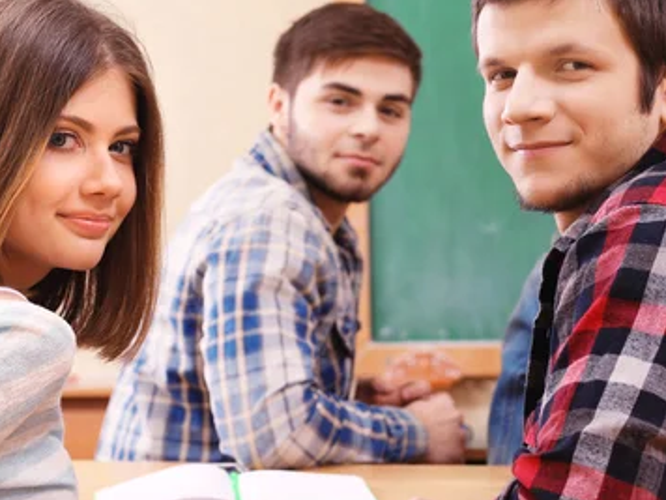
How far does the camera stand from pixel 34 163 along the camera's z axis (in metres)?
1.31

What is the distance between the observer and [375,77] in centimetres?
266

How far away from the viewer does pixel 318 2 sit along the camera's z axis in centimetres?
340

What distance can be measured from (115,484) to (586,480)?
1161 millimetres

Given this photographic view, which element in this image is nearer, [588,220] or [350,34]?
[588,220]

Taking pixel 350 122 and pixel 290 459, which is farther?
pixel 350 122

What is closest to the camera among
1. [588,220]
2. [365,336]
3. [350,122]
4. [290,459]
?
[588,220]

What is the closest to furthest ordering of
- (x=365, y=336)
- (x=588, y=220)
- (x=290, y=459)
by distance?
(x=588, y=220) → (x=290, y=459) → (x=365, y=336)

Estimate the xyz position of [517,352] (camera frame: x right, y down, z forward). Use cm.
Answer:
(35, 20, 264)

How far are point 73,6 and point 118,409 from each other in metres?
1.26

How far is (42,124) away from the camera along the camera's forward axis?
132 centimetres

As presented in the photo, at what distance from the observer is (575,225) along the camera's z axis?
1.25m

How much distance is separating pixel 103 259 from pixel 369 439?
917 mm

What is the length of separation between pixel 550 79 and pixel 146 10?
7.75ft

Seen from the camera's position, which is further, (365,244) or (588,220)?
(365,244)

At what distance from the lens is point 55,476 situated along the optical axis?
1.27 m

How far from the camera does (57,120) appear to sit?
1.34 m

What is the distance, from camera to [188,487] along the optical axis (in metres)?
1.83

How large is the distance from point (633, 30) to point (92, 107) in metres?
0.53

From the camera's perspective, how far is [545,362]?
1269 mm

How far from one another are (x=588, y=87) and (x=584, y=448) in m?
0.35

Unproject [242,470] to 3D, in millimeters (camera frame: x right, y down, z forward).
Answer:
(-145, 352, 2183)

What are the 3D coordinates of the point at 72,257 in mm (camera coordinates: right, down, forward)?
(-260, 7, 1363)
